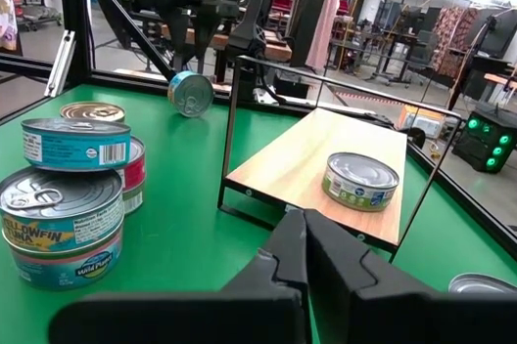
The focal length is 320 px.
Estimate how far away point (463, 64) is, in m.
3.46
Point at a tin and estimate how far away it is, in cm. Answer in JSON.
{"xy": [63, 211], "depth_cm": 22.1}
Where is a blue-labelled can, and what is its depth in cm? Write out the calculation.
Position in the image: (191, 89)
Edges: (174, 76), (207, 109)
Span in the image = sqrt((207 - 174)**2 + (109 - 76)**2) = 47 px
True span ~ 9.0 cm
Depth = focal length * true span / span in the image = 320 * 9.0 / 47 = 61.3 cm
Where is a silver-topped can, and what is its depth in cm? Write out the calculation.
Position in the image: (360, 181)
Edges: (325, 171), (393, 193)
Span in the image = sqrt((393 - 325)**2 + (193 - 171)**2) = 71 px
True span ~ 7.8 cm
Depth = focal length * true span / span in the image = 320 * 7.8 / 71 = 35.2 cm
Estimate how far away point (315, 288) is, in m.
0.08
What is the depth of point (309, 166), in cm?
42.6
